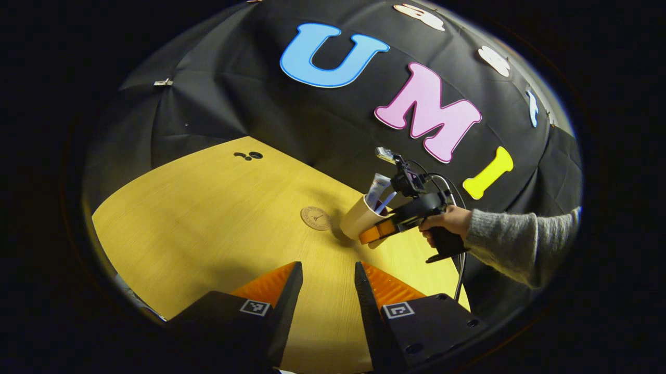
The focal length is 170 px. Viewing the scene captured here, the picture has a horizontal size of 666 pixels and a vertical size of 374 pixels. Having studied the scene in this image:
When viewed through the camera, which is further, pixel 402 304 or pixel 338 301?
pixel 338 301

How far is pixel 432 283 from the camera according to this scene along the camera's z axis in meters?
0.402

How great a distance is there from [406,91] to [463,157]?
0.375 meters

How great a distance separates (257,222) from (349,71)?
58.3cm

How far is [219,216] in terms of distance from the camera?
292 millimetres

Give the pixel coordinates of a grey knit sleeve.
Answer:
(514, 244)

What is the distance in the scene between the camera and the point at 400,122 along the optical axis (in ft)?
1.652

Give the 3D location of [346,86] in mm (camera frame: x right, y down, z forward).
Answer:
(48, -402, 459)

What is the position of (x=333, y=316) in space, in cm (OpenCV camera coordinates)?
(0.2, 26.1, 22.1)

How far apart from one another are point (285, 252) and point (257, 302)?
25.7cm

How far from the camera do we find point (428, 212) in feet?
0.853

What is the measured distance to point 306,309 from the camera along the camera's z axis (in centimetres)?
21.5

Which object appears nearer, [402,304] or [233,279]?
[402,304]

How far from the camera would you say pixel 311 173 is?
2.225ft

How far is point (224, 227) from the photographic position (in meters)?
0.280

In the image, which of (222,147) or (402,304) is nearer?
(402,304)

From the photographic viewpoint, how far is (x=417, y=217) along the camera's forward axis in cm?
26.9

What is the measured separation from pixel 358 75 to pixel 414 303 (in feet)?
2.073
